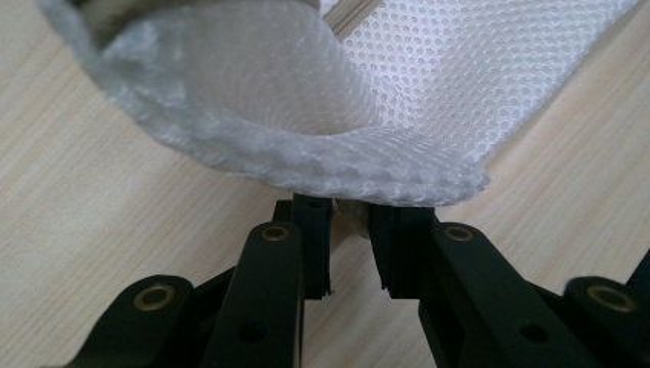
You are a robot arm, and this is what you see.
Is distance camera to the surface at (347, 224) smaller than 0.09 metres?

no

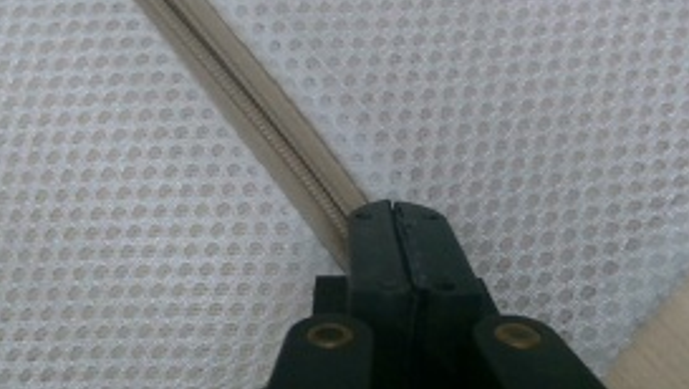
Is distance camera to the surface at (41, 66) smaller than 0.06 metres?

no

